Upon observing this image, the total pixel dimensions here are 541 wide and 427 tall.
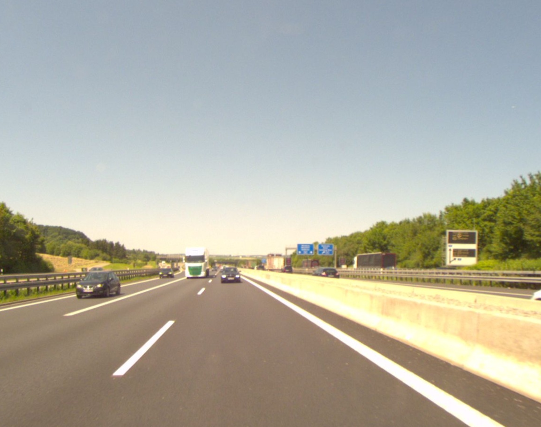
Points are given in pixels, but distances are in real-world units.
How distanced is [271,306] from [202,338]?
6.99 metres

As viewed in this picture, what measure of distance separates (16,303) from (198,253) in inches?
1333

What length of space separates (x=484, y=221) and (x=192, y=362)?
3041 inches

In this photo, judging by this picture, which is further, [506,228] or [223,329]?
[506,228]

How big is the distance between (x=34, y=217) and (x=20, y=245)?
6437 mm

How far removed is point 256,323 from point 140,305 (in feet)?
26.4

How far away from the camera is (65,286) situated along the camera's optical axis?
2992 cm

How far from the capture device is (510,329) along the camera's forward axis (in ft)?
22.5

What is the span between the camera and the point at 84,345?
873cm

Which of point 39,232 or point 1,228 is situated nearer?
point 1,228

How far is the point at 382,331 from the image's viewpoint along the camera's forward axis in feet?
29.8

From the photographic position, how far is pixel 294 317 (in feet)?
42.5

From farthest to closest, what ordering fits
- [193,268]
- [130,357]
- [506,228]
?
[506,228] → [193,268] → [130,357]

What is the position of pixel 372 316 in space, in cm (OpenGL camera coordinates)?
(233, -245, -1010)

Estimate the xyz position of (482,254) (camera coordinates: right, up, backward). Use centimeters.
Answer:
(3455, -736, -7429)

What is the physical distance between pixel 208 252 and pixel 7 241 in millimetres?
27417

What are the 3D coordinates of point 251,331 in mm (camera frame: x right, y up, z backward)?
(-527, -2927, -10262)

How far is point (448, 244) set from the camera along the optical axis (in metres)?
72.0

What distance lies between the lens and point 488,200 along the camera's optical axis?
7745cm

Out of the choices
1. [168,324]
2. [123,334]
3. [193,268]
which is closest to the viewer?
[123,334]

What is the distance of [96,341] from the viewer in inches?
363

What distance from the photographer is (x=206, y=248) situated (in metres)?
55.4

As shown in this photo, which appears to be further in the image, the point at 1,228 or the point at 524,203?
the point at 524,203
